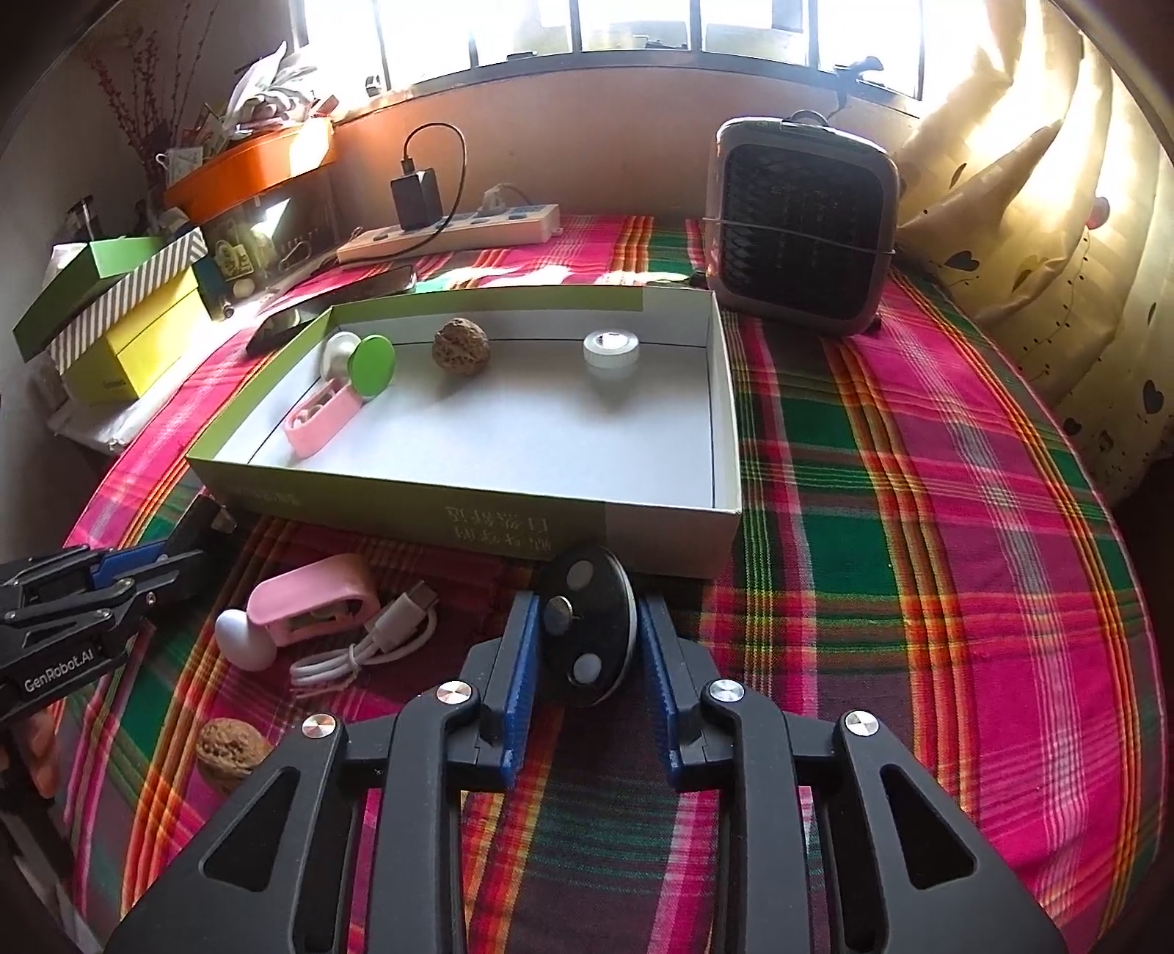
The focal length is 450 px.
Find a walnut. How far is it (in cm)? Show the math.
Pixel: (458, 346)
Edge pixels: (441, 368), (481, 328)
Apparent size = sqrt((481 - 441)**2 + (368 - 328)**2) = 57 px
Actual size ~ 2.9 cm
Depth = focal length * actual size / apparent size = 450 * 2.9 / 57 = 22.9 cm
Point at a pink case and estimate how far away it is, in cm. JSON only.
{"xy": [303, 591], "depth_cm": 12.5}
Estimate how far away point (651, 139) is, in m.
0.41
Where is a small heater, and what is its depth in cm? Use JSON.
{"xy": [800, 203], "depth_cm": 19.5}
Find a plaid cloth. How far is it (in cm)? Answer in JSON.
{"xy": [931, 564], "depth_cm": 13.8}
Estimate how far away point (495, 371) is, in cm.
23.2
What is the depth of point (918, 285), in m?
0.35
